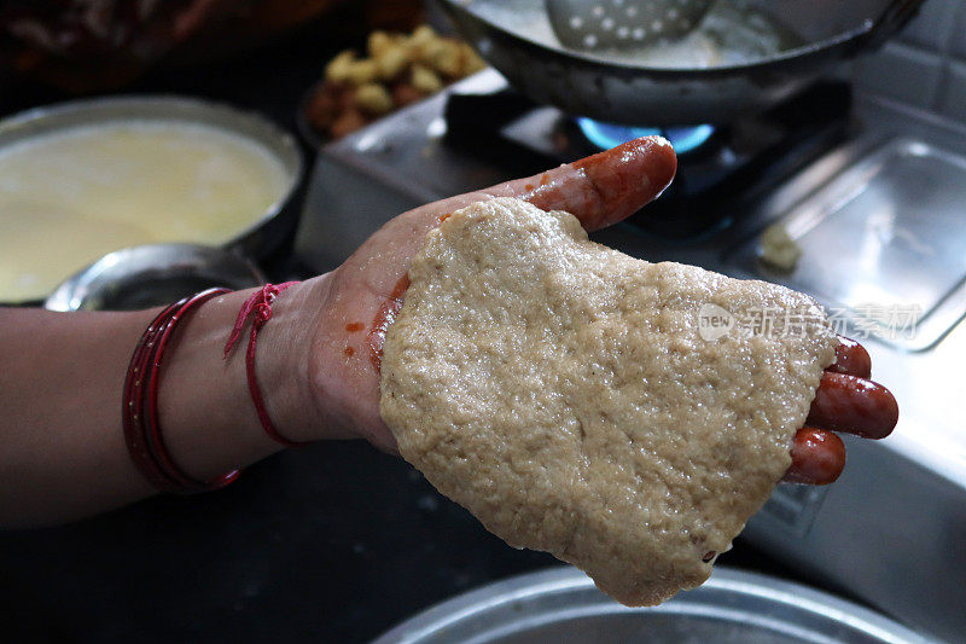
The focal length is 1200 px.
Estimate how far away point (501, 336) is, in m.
0.389
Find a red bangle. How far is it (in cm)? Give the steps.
Position in the image: (146, 402)
Endpoints: (161, 489), (166, 308)
Span in the image = √((166 - 161)² + (489 - 308)²) = 181 px
Actual span ≈ 6.4 cm
Depth = focal length · actual span / span in the image = 1200 · 6.4 / 181 = 42.4 cm
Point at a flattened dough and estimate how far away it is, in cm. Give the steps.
Position in the image: (598, 394)
Endpoints: (399, 318), (786, 466)
Span in the image = √((786 - 399)² + (466 - 318)²) = 414 px
Actual span ≈ 12.9 cm
Depth = focal length · actual span / span in the image = 1200 · 12.9 / 414 = 37.4 cm
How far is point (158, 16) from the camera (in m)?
0.711
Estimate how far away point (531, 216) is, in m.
0.402
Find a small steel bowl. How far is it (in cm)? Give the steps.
Position in the image: (152, 278)
Endpoints: (44, 302), (256, 266)
Span in the image = √((256 - 44)² + (302 - 266)²) = 215 px
Actual span ≈ 9.2 cm
Depth = focal length · actual span / span in the image = 1200 · 9.2 / 215 = 51.3 cm
